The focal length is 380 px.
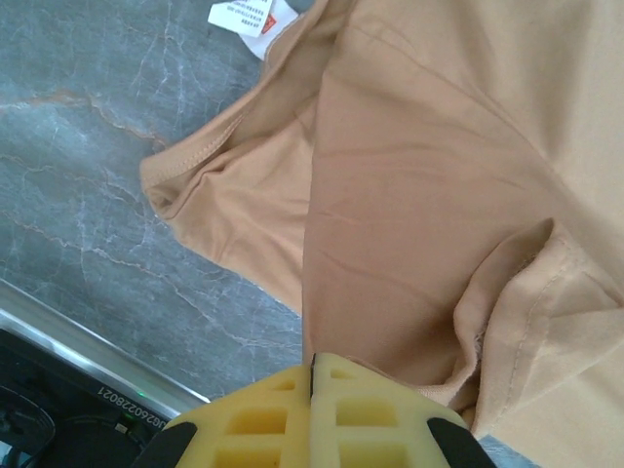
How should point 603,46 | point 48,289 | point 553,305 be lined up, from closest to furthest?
point 603,46
point 553,305
point 48,289

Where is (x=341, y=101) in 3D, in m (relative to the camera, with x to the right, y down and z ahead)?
(0.016, -0.064, 0.183)

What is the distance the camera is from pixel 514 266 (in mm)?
201

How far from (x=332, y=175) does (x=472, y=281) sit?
9.3cm

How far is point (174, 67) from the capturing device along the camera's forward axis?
0.596 feet

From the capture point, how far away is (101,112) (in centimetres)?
18.9

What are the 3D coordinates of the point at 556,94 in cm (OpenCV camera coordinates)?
(11.9, -6.7, 18.2)

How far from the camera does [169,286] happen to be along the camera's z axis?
21.8cm

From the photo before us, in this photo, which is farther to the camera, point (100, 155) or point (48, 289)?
point (48, 289)

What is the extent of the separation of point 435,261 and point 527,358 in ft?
0.219

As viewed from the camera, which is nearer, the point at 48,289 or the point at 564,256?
the point at 564,256

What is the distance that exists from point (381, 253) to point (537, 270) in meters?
0.080

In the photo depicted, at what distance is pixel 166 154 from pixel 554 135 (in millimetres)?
191

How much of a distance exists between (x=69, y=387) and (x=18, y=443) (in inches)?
2.11

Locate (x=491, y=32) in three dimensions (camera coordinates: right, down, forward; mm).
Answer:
(85, -93, 174)

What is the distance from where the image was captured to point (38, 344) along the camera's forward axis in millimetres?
233

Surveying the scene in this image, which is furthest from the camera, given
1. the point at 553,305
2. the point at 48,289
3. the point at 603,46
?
the point at 48,289

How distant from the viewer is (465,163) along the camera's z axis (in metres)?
0.192

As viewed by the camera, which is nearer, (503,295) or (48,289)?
(503,295)

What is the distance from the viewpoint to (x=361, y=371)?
77mm

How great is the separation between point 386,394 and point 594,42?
0.196m

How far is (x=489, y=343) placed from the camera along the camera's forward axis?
191 mm

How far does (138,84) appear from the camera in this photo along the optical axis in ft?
0.604
